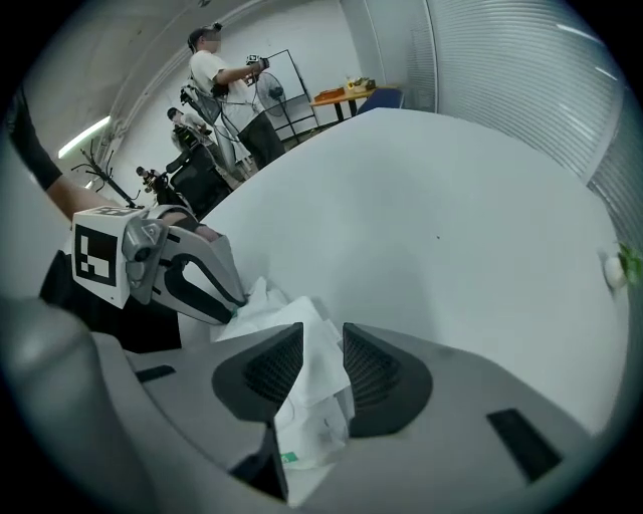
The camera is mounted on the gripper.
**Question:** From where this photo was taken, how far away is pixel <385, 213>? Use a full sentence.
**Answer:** In camera coordinates, pixel <385, 213> has a depth of 21.3cm.

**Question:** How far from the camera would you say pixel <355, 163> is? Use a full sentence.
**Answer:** The estimated depth of pixel <355, 163> from the camera is 30.9cm.

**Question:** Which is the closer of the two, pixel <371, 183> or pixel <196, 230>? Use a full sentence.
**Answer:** Of pixel <371, 183> and pixel <196, 230>, nearest the camera position is pixel <196, 230>.

